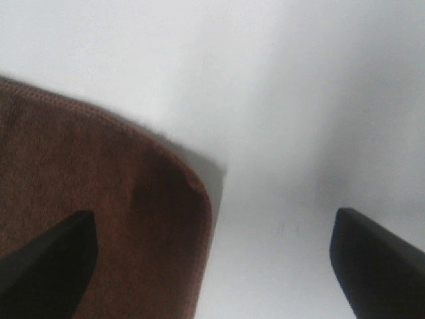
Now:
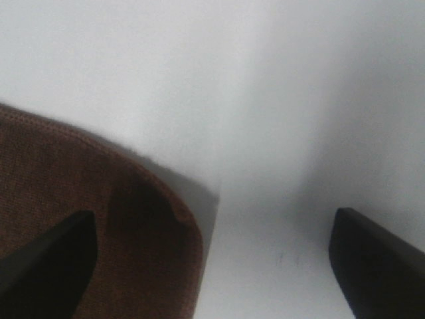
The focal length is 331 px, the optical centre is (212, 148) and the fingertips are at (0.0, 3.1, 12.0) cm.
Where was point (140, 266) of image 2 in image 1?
[154, 235]
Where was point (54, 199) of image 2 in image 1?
[75, 173]
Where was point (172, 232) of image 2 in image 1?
[184, 200]
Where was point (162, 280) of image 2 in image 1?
[174, 247]
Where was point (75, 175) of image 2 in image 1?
[95, 150]
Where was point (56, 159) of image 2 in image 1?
[78, 135]
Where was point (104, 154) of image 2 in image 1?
[122, 130]
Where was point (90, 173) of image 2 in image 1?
[109, 148]
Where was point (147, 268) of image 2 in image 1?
[160, 236]
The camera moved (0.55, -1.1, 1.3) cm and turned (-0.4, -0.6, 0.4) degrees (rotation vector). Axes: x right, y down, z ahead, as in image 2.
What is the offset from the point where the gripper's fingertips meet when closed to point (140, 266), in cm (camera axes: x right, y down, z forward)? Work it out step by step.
Same point in image 1: (154, 235)
Lens distortion: small
Corrected for the turn = (154, 235) rotated by (0.4, 0.6, -0.4) degrees = (158, 233)
Shift in y = 233 − 266 = -33 px
Pixels from centre = 233 − 148 = 85 px
Depth = (focal length × move down − pixels from centre × move ahead) ÷ shift = (331 × (-1.1) − 85 × 1.3) ÷ (-33) = (-364.1 − 110.5) ÷ (-33) = -474.6 ÷ (-33) = 14.4 cm
Right of the camera = (x − centre x) × depth ÷ focal length = (140 − 212) × 14.4 ÷ 331 = -3.1 cm
Down from the camera = (y − centre y) × depth ÷ focal length = (266 − 148) × 14.4 ÷ 331 = 5.1 cm
From the fingertips = (right, down, depth) − fingertips = (-3.1, 5.1, 14.4) − (0.0, 3.1, 12.0) = (-3.1, 2.0, 2.4) cm
Is that point where the fingertips would close? no
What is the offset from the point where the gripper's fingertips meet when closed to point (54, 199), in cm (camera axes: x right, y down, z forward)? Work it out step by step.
Same point in image 1: (75, 173)
Lens distortion: small
Corrected for the turn = (75, 173) rotated by (0.4, 0.6, -0.4) degrees = (79, 172)
Shift in y = 172 − 199 = -27 px
Pixels from centre = 172 − 148 = 24 px
Depth = (focal length × move down − pixels from centre × move ahead) ÷ shift = (331 × (-1.1) − 24 × 1.3) ÷ (-27) = (-364.1 − 31.2) ÷ (-27) = -395.3 ÷ (-27) = 14.6 cm
Right of the camera = (x − centre x) × depth ÷ focal length = (54 − 212) × 14.6 ÷ 331 = -7.0 cm
Down from the camera = (y − centre y) × depth ÷ focal length = (199 − 148) × 14.6 ÷ 331 = 2.2 cm
From the fingertips = (right, down, depth) − fingertips = (-7.0, 2.2, 14.6) − (0.0, 3.1, 12.0) = (-7.0, -0.9, 2.6) cm
Is that point where the fingertips would close? no
